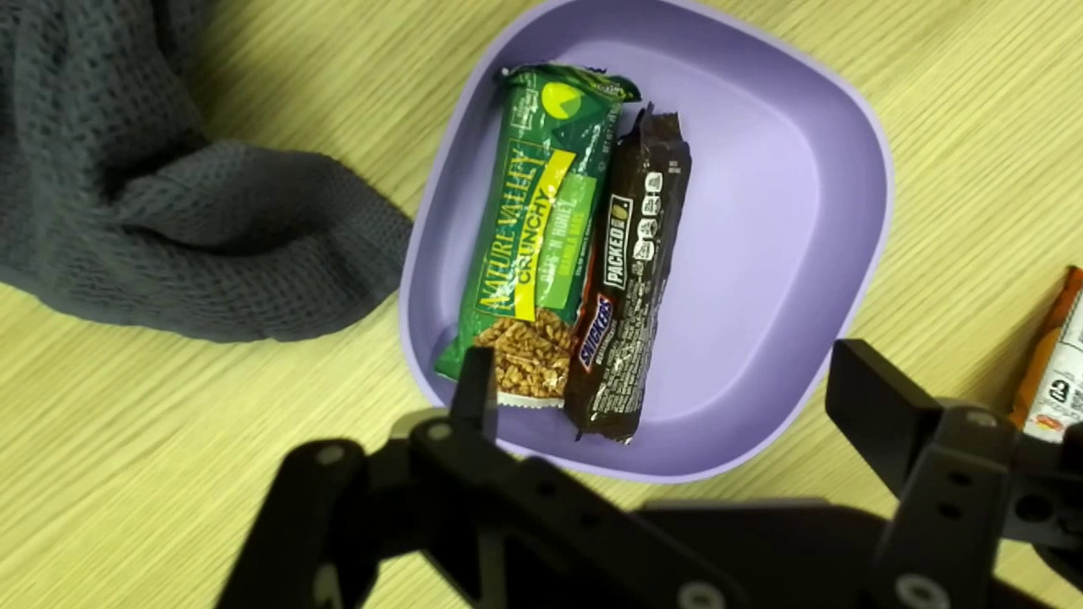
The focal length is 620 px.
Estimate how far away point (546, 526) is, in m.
0.085
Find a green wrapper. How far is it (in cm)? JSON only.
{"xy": [565, 98], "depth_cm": 22.2}
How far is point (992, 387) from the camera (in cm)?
33.6
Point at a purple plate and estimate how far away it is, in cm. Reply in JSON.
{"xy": [791, 191], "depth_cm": 28.0}
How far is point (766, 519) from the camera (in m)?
0.095
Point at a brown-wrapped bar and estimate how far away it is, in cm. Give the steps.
Location: (637, 218)
Edge pixels: (593, 433), (659, 114)
Size in the image = sqrt((659 - 593)**2 + (433 - 114)**2) = 326 px
Physical size ~ 13.2 cm
Depth = focal length * physical size / size in the image = 620 * 13.2 / 326 = 25.1 cm
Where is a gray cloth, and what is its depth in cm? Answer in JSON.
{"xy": [223, 239], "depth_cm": 21.1}
